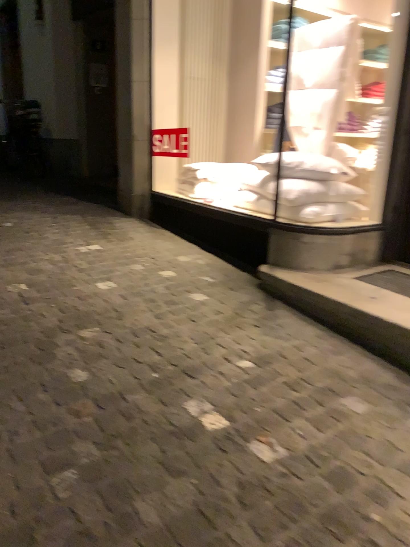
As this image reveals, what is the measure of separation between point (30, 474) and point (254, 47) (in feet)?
14.1

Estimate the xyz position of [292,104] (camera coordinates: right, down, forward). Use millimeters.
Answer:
(764, -1406, 3883)

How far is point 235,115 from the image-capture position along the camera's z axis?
15.8ft

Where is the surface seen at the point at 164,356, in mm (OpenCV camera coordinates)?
(-189, 426, 2143)

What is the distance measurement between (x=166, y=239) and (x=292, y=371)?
2172 millimetres

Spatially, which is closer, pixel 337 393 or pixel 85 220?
pixel 337 393

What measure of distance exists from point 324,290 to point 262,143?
247 cm

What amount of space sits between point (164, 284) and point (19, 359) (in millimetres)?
1137

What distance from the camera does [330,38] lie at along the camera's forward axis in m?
3.47

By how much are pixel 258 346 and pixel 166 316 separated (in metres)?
0.57

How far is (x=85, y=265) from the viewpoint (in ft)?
10.5

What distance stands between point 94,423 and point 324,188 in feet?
7.10

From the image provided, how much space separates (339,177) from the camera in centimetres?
317

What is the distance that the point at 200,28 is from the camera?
4469 mm

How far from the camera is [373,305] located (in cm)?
241

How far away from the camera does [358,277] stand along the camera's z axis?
2840 millimetres

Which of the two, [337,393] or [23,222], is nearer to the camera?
[337,393]

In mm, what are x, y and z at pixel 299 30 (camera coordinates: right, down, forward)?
(787, -1970, 3727)

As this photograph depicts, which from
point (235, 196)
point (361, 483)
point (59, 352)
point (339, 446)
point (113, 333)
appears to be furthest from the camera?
point (235, 196)

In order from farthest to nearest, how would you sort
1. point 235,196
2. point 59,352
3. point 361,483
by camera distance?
point 235,196, point 59,352, point 361,483

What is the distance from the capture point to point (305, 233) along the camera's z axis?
9.69 feet

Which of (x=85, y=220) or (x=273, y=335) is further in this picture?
(x=85, y=220)

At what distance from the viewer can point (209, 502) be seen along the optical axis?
1.37m
